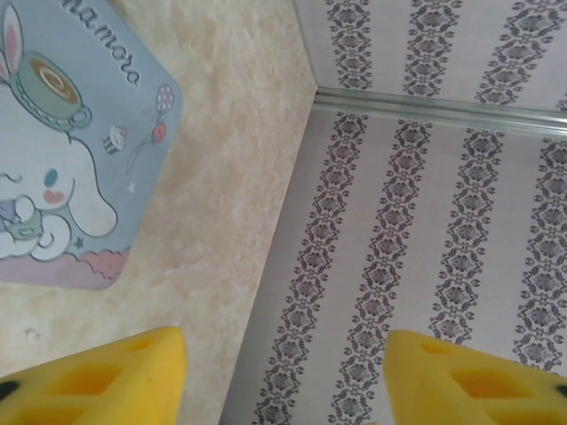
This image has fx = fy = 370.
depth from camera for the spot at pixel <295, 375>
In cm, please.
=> 68.7 cm
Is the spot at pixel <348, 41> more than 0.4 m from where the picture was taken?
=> yep
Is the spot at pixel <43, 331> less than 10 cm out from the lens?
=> nope
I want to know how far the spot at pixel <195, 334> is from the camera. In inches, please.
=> 18.6 in
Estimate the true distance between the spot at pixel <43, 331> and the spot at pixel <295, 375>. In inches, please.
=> 20.5 in
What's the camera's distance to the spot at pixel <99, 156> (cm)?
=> 17.8 cm
